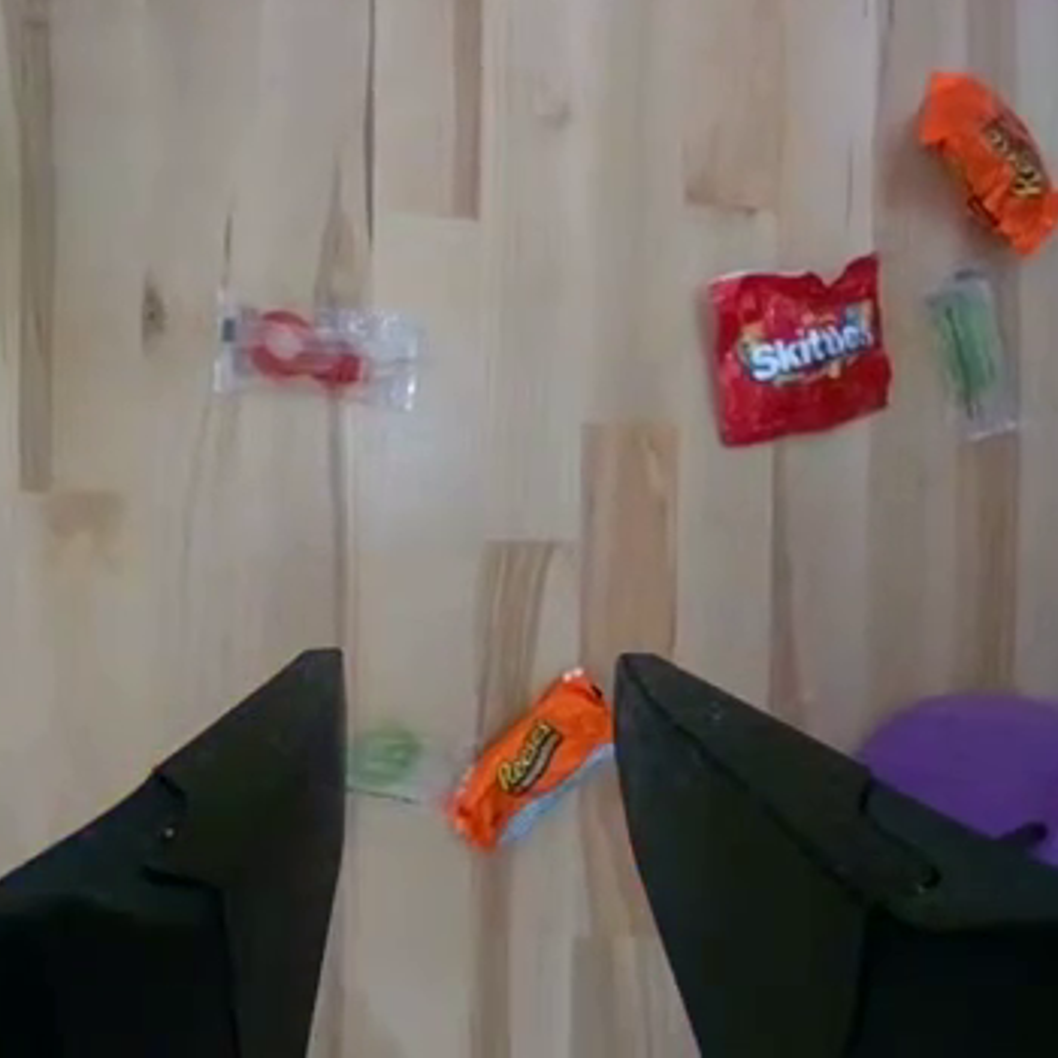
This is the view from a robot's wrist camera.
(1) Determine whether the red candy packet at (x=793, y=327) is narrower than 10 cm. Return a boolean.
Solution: True
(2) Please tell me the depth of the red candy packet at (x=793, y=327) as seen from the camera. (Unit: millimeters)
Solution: 402 mm.
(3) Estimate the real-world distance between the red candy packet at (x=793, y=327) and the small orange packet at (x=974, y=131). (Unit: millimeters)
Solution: 118 mm.
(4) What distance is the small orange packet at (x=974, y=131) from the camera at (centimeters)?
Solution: 41.0 cm.
